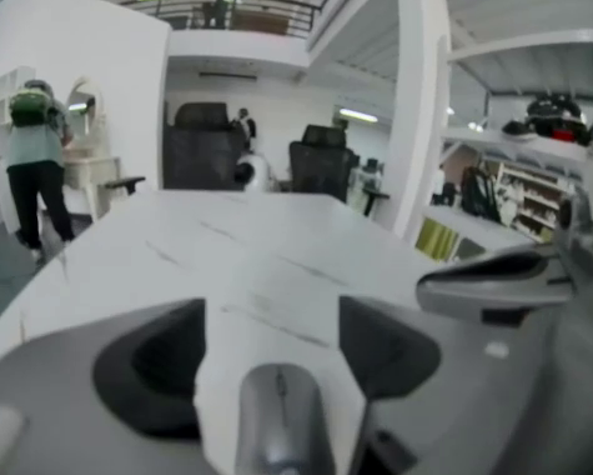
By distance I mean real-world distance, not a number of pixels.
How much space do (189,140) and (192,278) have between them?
3.374 feet

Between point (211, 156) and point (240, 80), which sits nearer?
point (211, 156)

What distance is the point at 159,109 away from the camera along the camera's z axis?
115.0cm

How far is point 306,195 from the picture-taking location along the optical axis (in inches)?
27.11

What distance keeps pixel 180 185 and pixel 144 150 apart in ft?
2.815

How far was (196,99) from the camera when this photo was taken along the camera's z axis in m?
2.852

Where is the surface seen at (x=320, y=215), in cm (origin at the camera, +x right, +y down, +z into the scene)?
(6.5, -5.9, 51.5)

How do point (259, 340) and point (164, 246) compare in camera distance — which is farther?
point (164, 246)

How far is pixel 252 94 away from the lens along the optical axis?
3.127 m

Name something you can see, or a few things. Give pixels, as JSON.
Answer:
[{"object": "green backpack", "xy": [30, 109]}]

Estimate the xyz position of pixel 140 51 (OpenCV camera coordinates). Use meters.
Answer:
(-1.318, -1.573, 0.809)

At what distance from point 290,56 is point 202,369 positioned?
139.76 inches

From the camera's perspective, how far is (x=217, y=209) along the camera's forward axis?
44.6cm

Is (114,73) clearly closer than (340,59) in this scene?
Yes

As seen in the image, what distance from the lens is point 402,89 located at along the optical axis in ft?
2.705

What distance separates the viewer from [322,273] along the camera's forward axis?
0.965 ft

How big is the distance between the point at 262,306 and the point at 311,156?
49.53 inches

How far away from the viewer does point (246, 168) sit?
120.2 centimetres
